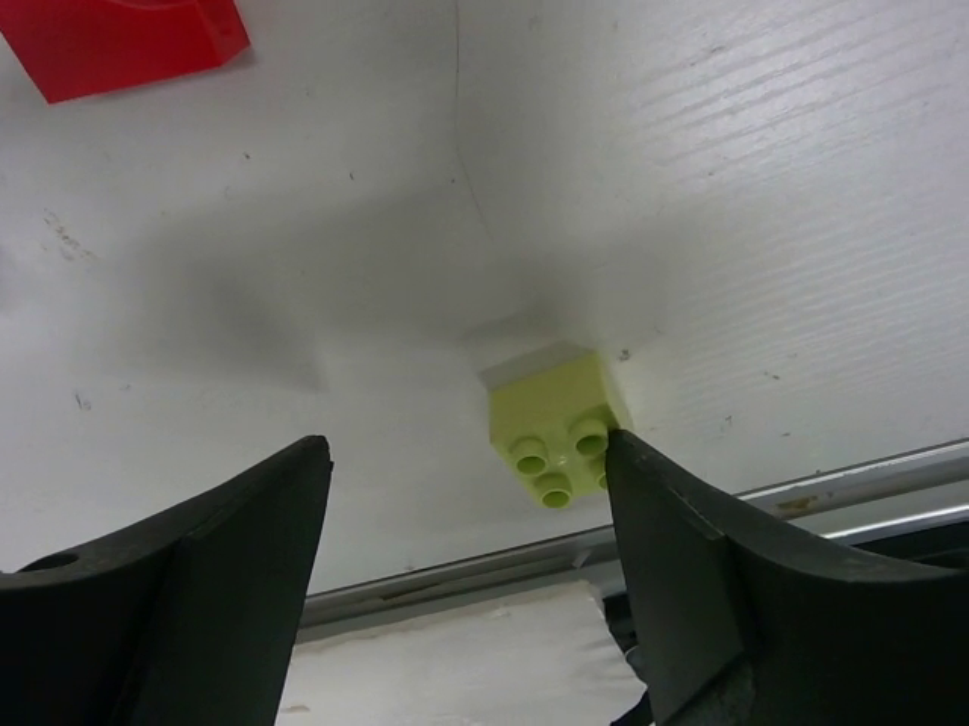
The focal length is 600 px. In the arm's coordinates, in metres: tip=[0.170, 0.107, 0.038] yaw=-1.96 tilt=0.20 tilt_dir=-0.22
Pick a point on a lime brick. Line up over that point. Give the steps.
Lime brick: at (556, 440)
Spot straight below the gripper: (471, 391)
Offset right in the image ≈ 0.022 m
Offset up in the image ≈ -0.002 m
Image right, in the arm's axes = (cos(yaw), sin(yaw)) = (cos(-1.96), sin(-1.96)) = (-0.379, -0.925)
Image up, in the arm's axes = (-sin(yaw), cos(yaw)) = (0.925, -0.379)
Move = offset right * image right + offset up * image up = 0.022 * (-0.379, -0.925) + (-0.002) * (0.925, -0.379) = (-0.010, -0.020) m
Target = tip + move = (0.170, 0.107) + (-0.010, -0.020) = (0.160, 0.087) m
Distance to move = sqrt((-0.010)^2 + (-0.020)^2) = 0.022 m
Lined up already (within 0.02 m)? 0.022 >= 0.02, so no
